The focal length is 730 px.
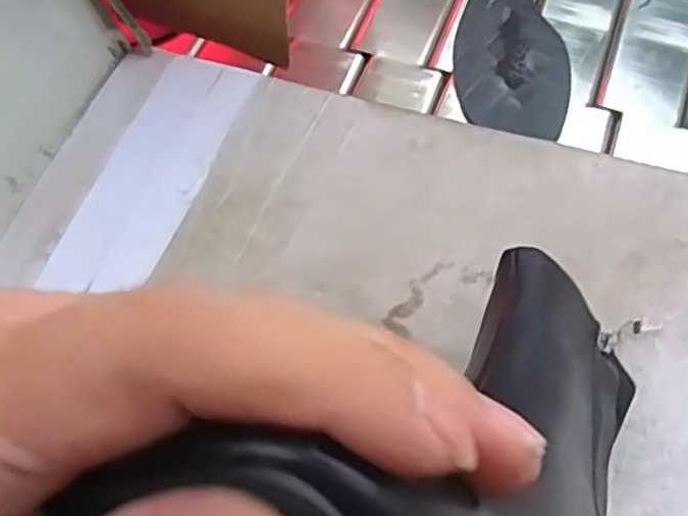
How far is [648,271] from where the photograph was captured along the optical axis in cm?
39.0

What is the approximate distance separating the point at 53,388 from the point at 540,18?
514 mm

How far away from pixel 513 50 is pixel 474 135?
0.12 m

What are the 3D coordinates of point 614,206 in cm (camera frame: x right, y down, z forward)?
(15.7, -3.0, 40.9)

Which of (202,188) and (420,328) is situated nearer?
(420,328)

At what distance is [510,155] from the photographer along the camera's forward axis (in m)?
0.43

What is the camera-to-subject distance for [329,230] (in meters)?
0.43

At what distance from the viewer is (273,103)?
47.2 cm

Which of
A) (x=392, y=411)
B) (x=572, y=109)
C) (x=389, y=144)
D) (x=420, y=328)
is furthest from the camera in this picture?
(x=572, y=109)

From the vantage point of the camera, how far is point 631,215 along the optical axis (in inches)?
15.92

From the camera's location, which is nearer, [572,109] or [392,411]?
[392,411]

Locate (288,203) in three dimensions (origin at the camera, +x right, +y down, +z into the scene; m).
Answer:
(-0.032, -0.033, 0.439)

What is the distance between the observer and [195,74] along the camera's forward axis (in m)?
0.49

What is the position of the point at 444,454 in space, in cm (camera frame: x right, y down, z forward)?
(1.5, 2.9, 11.0)

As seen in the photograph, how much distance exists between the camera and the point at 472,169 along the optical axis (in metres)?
0.43

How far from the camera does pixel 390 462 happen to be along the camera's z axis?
10.9cm

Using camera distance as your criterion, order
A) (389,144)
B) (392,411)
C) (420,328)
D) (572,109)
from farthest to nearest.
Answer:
1. (572,109)
2. (389,144)
3. (420,328)
4. (392,411)

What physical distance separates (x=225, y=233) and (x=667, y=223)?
254mm

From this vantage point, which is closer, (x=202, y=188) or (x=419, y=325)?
(x=419, y=325)

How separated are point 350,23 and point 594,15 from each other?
0.631 ft

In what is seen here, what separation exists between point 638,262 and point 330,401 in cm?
33.1

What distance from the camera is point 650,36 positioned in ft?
1.71

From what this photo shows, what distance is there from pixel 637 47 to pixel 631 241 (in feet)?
0.66
